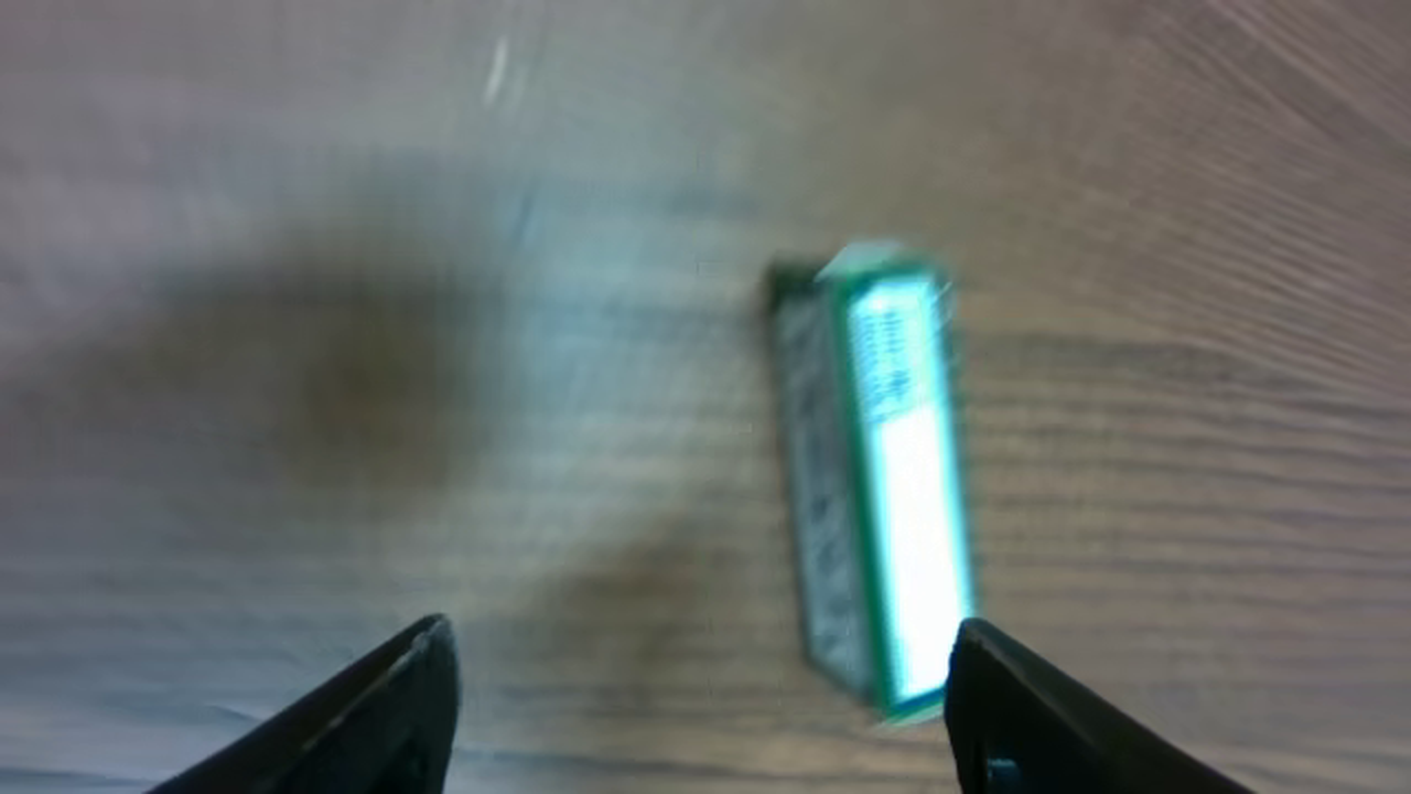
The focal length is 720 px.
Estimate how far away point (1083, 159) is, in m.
0.199
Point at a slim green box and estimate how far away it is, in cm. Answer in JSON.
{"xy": [860, 309], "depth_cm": 14.5}
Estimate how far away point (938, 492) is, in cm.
15.2
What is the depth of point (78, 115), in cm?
13.1
